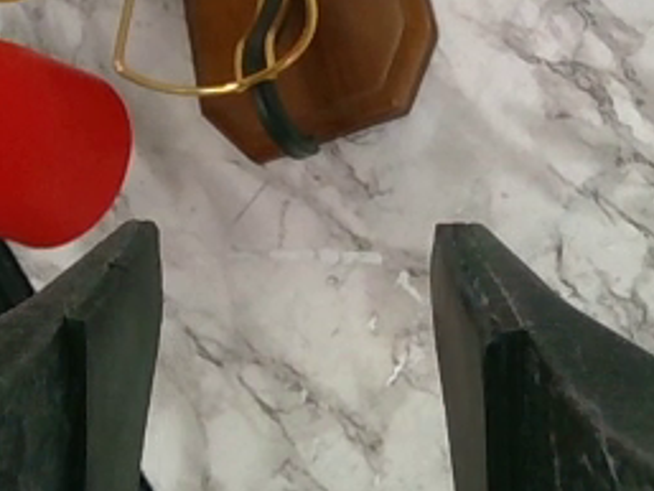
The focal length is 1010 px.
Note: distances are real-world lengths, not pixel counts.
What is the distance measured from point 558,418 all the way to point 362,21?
0.442m

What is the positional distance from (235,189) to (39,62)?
0.157m

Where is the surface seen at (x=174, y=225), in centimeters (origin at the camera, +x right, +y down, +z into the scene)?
(-8.4, -1.2, 55.9)

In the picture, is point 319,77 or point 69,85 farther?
point 319,77

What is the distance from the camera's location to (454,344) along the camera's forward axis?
4.99 inches

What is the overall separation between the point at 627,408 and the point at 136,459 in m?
0.068

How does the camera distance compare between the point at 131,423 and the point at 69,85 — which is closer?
the point at 131,423

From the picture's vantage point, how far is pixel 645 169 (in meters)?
0.453

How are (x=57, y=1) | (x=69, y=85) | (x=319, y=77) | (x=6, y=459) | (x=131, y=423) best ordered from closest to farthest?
(x=6, y=459) → (x=131, y=423) → (x=69, y=85) → (x=319, y=77) → (x=57, y=1)

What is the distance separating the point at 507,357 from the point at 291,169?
44.1 cm

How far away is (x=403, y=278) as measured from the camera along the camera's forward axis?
1.633 feet

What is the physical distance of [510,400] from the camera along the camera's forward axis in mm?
91

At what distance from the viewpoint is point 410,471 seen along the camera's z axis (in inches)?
19.12

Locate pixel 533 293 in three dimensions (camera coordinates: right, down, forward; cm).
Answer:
(2.3, 0.5, 11.1)

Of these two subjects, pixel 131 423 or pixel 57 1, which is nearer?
pixel 131 423

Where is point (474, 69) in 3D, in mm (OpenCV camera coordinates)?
(74, -88, 493)

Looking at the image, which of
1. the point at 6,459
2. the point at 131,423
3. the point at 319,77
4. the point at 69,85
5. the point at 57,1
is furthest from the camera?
the point at 57,1

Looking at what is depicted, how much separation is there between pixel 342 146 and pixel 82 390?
0.427 meters

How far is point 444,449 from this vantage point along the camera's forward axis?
480 mm

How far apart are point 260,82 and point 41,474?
362 millimetres

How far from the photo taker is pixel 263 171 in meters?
0.538

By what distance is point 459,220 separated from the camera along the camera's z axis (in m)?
0.488

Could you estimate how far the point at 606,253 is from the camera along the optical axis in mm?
457
